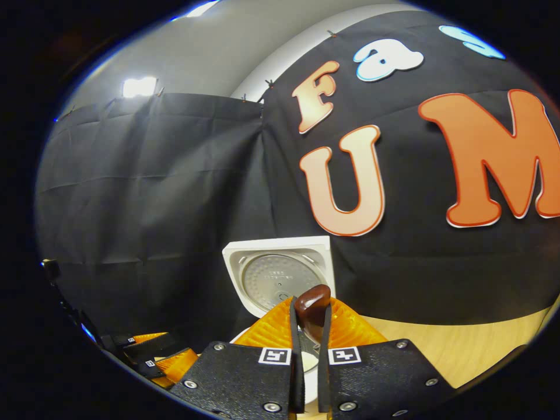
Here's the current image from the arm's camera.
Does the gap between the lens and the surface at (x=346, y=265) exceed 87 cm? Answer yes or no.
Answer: no
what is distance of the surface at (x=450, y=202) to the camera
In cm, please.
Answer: Around 24.4 cm.
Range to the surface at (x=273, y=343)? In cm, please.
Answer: About 7.3 cm from the camera.
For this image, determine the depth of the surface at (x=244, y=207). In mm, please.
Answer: The surface at (x=244, y=207) sits about 891 mm away.
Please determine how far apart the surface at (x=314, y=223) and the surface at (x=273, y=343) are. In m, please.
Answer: It's about 0.546 m.
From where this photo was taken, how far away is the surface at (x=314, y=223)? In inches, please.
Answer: Estimated at 23.8 in.
